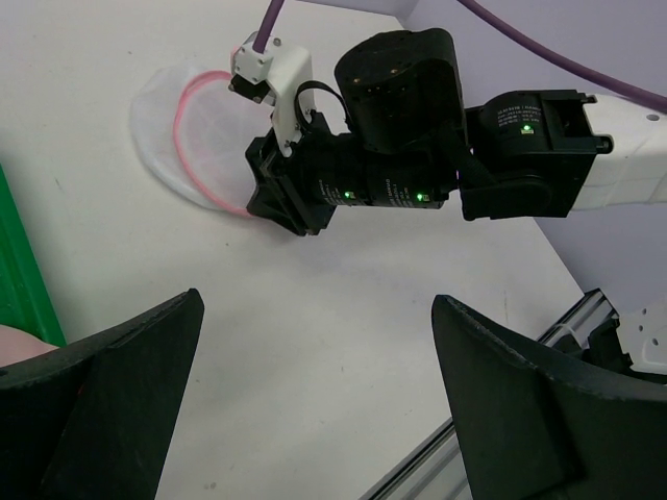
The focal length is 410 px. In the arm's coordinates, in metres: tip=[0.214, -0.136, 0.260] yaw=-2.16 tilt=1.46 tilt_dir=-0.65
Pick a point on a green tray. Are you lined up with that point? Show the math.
Green tray: at (26, 309)
Where the gripper would land if it went straight down: (179, 414)
Gap right in the image ≈ -0.125 m
Gap up in the image ≈ 0.052 m
Image right, in the arm's axes = (cos(yaw), sin(yaw)) = (cos(-2.16), sin(-2.16)) = (-0.556, -0.831)
Image up, in the arm's axes = (-sin(yaw), cos(yaw)) = (0.831, -0.556)
Move = gap right · image right + gap up · image up = -0.125 · (-0.556, -0.831) + 0.052 · (0.831, -0.556) = (0.113, 0.075) m
Target = tip + move = (0.214, -0.136) + (0.113, 0.075) = (0.327, -0.061) m
Distance to move = √(0.113² + 0.075²) = 0.136 m
Lined up (within 0.02 m)? 0.136 ≥ 0.02, so no
